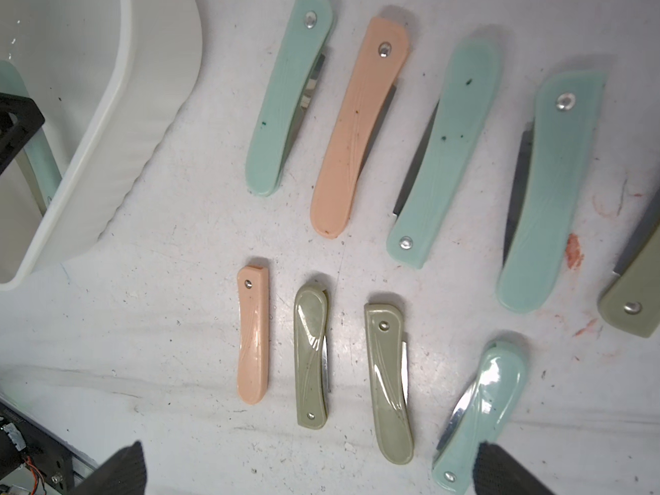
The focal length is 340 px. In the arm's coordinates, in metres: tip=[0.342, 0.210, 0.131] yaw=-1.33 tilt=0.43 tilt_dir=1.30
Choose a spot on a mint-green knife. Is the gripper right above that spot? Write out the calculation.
Mint-green knife: pixel (291, 87)
Where the gripper would land: (379, 321)
Offset right in the picture ≈ -0.052 m
Offset up in the picture ≈ 0.116 m
Picture right, in the arm's axes = (cos(yaw), sin(yaw)) = (cos(-1.33), sin(-1.33)) = (0.238, -0.971)
Picture up, in the arm's axes = (-sin(yaw), cos(yaw)) = (0.971, 0.238)
Move = offset right × picture right + offset up × picture up = -0.052 × (0.238, -0.971) + 0.116 × (0.971, 0.238) = (0.100, 0.078) m
Target = tip + move = (0.342, 0.210) + (0.100, 0.078) = (0.442, 0.288) m
Length of the move = √(0.100² + 0.078²) = 0.127 m
Lined up (within 0.02 m)? 0.127 ≥ 0.02, so no
